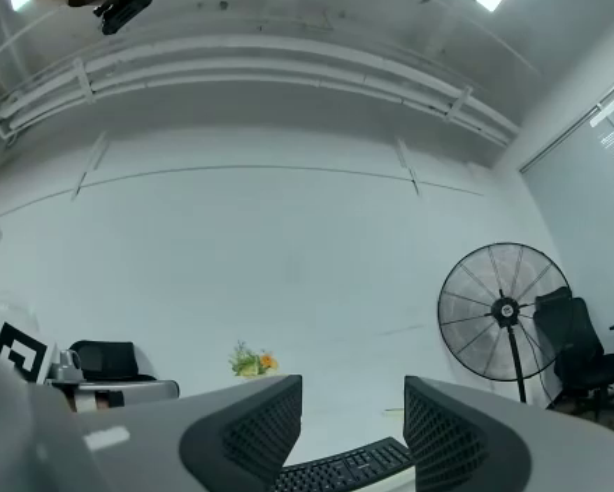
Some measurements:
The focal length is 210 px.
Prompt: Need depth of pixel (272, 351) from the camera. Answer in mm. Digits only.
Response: 883

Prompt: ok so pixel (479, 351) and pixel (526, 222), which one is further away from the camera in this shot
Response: pixel (526, 222)

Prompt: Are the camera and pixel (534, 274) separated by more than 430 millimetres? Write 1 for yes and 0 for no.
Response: 1

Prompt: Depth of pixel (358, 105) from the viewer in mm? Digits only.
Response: 1966

